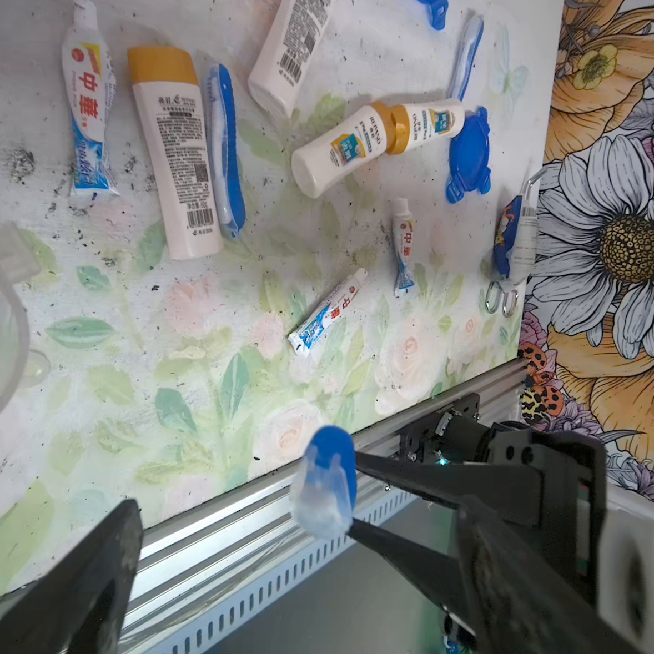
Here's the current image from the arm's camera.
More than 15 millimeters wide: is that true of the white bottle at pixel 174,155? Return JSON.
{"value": true}

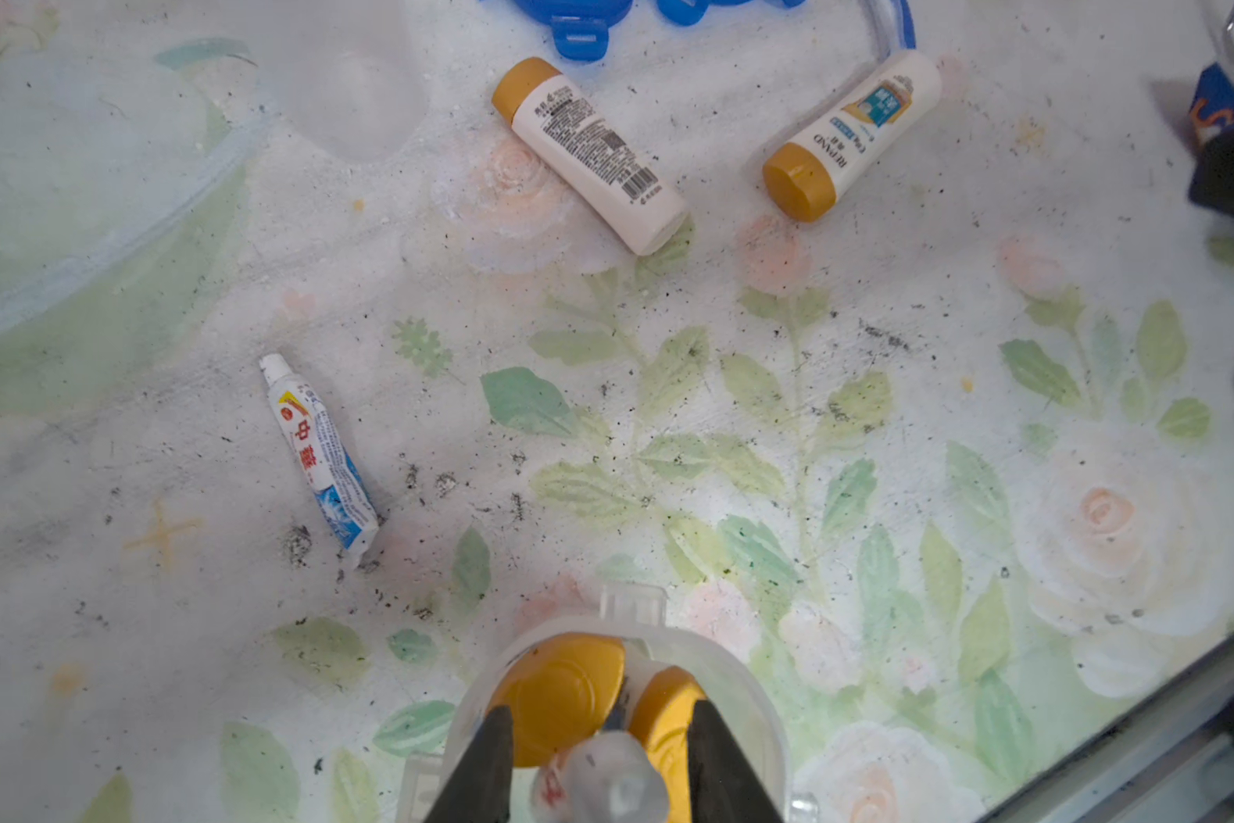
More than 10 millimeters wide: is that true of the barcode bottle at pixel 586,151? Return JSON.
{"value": true}

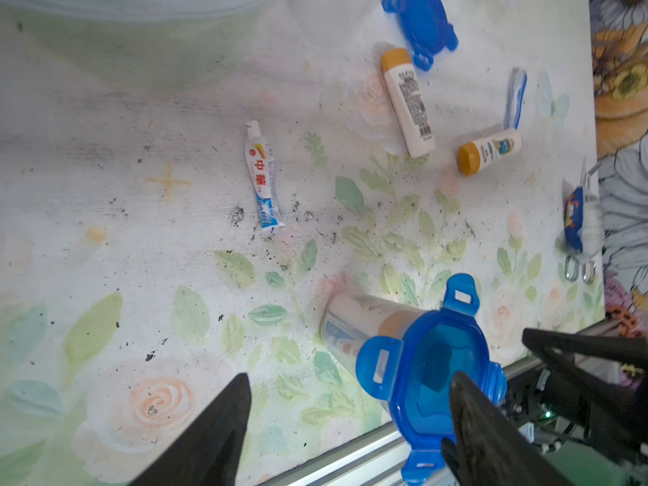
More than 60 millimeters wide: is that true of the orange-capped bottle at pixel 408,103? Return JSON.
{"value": false}

